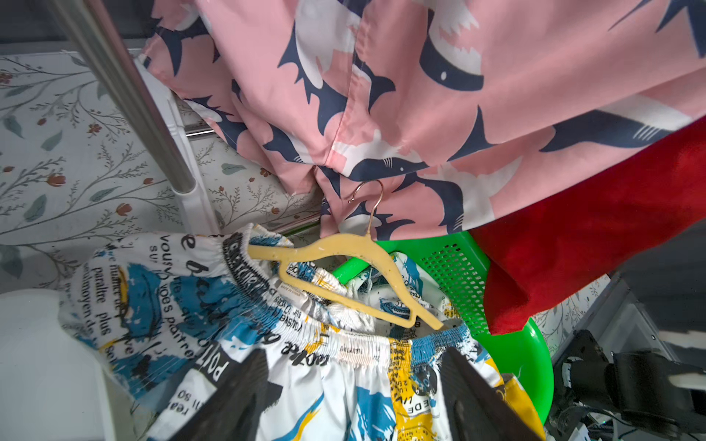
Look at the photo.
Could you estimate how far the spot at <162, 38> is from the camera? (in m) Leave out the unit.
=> 0.313
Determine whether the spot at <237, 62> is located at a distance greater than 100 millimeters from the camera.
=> Yes
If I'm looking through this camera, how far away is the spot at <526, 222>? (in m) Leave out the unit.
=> 0.259
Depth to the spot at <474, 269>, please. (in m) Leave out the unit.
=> 0.328
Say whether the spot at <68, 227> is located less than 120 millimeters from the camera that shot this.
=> No
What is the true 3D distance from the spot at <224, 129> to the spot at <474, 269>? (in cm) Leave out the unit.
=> 37.2
